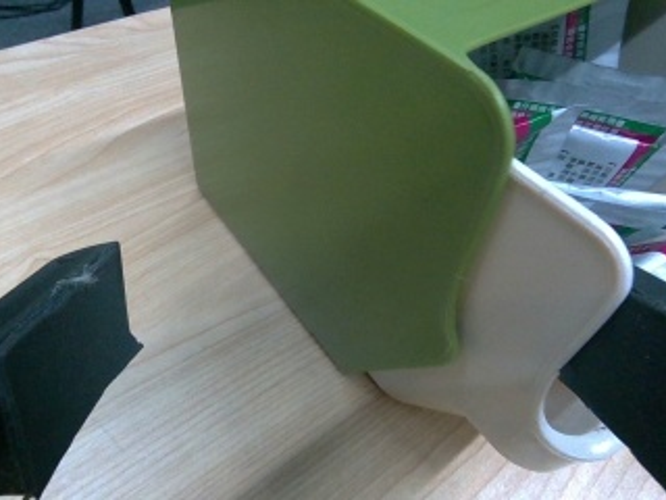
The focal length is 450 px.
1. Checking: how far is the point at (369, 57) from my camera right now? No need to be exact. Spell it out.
nine centimetres
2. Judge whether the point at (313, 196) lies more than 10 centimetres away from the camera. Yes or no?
yes
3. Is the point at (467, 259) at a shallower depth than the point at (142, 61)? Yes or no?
yes
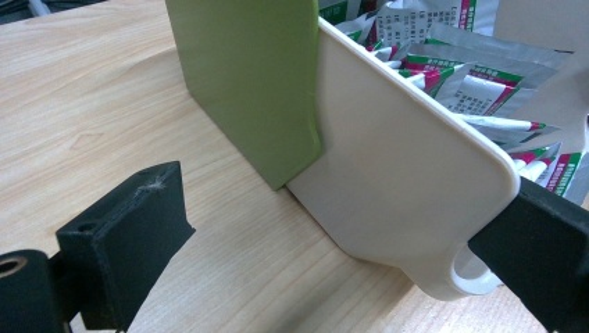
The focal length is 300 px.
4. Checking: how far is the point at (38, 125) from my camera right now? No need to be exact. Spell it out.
twenty-one centimetres
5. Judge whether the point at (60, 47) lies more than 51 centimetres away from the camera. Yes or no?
no
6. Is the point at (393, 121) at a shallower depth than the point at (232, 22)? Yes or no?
yes
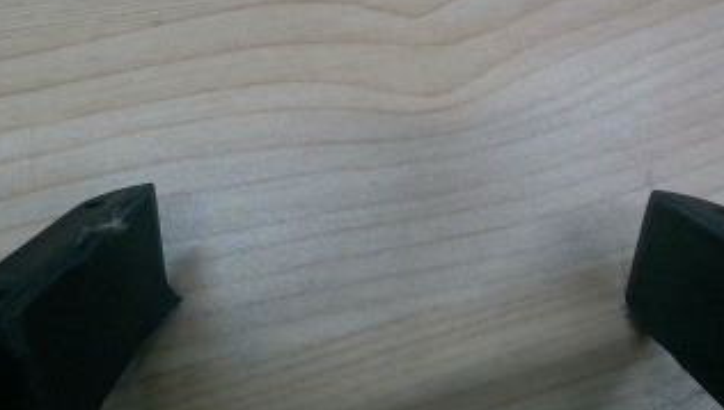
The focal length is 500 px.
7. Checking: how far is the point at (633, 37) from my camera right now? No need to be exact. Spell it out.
thirteen centimetres
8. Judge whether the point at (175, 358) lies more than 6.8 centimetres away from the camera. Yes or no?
yes
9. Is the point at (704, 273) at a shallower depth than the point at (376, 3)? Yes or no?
yes
